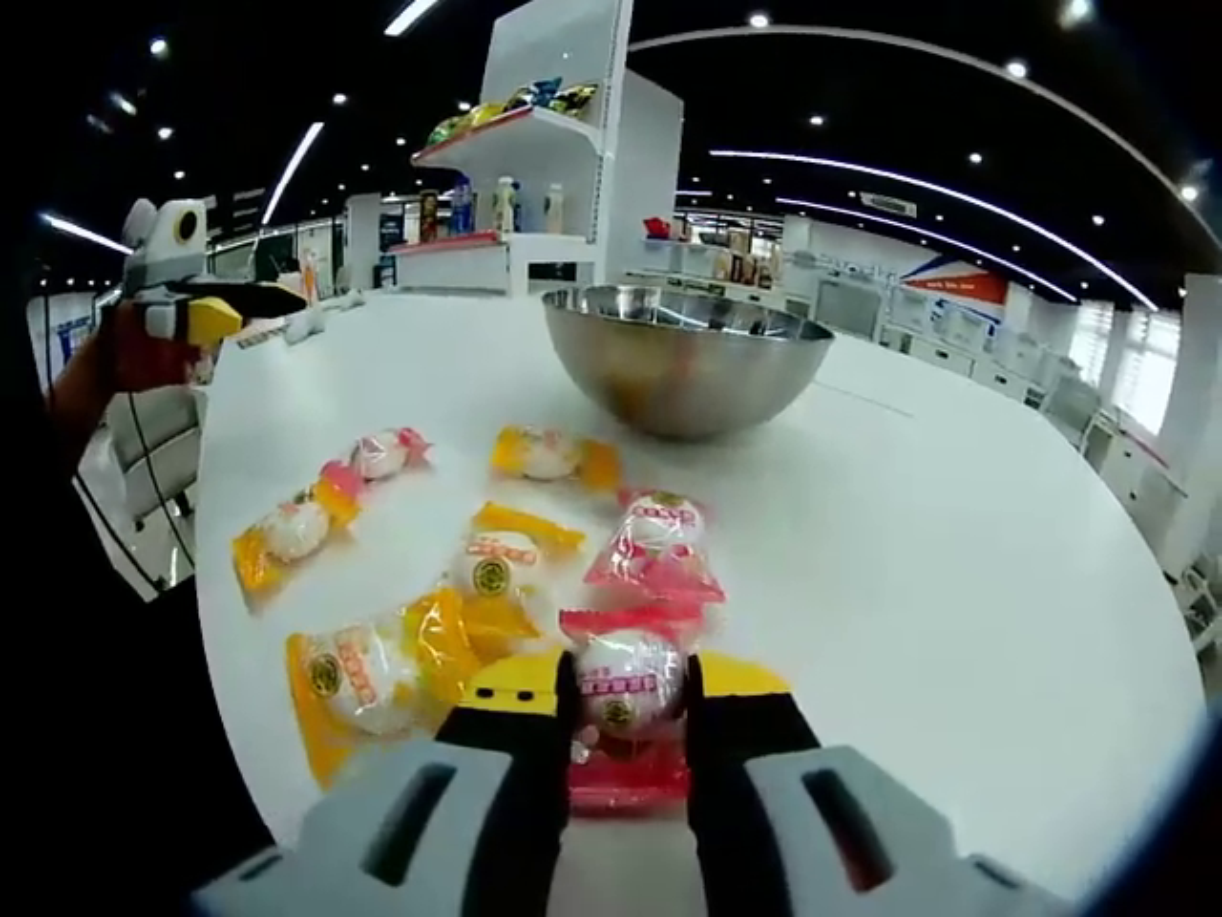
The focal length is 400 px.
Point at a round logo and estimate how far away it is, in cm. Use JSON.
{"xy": [489, 577], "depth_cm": 13.2}
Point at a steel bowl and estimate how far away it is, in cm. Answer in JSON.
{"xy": [684, 363], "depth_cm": 18.9}
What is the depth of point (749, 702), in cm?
7.4
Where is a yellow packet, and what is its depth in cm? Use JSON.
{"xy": [531, 453], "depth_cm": 21.0}
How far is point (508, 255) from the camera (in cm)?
87.8
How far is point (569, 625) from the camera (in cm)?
12.3
